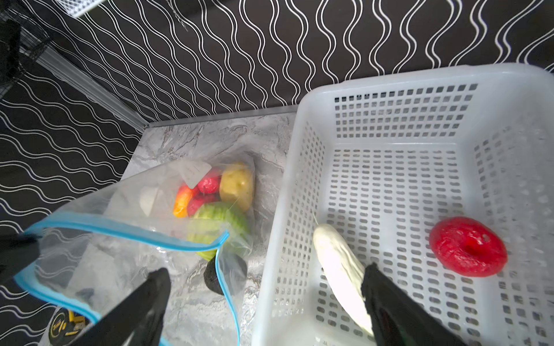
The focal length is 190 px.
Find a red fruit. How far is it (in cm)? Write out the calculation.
Position in the image: (468, 248)
Edges: (456, 272), (480, 223)
Size in the image = sqrt((480 - 456)**2 + (272 - 223)**2) = 55 px
Physical size ~ 5.5 cm
Depth = focal length * physical size / size in the image = 190 * 5.5 / 55 = 19.0 cm
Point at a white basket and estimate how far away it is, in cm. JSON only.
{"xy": [414, 148], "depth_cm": 30.7}
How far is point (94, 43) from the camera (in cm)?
45.7
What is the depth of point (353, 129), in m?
0.33
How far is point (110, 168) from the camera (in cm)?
63.2
